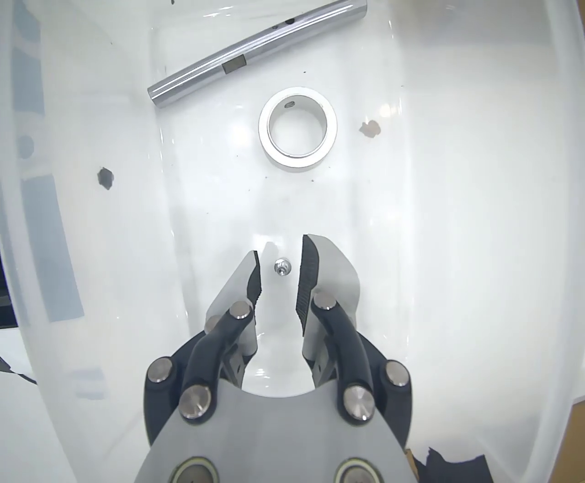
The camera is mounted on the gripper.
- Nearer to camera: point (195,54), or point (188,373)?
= point (188,373)
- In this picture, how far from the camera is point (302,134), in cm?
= 15.3
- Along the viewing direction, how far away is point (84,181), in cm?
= 15.7
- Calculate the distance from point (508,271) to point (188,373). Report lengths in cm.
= 22.5
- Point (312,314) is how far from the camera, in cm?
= 8.3
